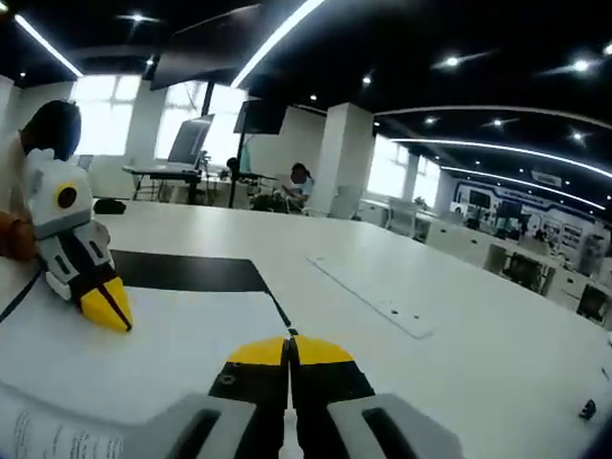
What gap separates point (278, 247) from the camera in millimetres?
494

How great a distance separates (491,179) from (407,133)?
2.743m

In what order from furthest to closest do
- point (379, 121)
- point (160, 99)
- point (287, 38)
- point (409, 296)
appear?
point (379, 121) → point (160, 99) → point (287, 38) → point (409, 296)

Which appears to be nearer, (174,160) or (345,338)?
(345,338)

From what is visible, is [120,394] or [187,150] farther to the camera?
[187,150]

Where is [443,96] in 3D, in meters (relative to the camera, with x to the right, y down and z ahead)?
(2.327, -2.177, 3.025)

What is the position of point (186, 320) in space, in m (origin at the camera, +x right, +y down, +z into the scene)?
(-0.113, 0.089, 0.197)

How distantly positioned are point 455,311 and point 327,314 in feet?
0.759

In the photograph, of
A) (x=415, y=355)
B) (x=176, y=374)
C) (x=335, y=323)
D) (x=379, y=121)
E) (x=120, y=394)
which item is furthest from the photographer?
(x=379, y=121)

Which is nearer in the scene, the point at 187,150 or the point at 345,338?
the point at 345,338

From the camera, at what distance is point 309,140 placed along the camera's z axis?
504.7cm

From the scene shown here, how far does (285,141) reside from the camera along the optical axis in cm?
480.9

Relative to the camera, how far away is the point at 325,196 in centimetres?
450.5

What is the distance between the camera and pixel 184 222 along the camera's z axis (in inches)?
20.84

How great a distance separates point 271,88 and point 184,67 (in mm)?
3986

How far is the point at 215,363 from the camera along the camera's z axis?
156 mm

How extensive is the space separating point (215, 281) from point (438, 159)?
22.622ft

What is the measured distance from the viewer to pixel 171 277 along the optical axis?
0.884 ft

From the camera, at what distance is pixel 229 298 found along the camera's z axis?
261 millimetres

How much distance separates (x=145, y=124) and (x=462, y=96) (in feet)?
18.397

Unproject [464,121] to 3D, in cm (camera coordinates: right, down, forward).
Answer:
(309.6, -204.3, 348.9)

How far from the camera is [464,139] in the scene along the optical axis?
4.205 meters

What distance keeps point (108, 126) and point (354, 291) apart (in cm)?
503.8
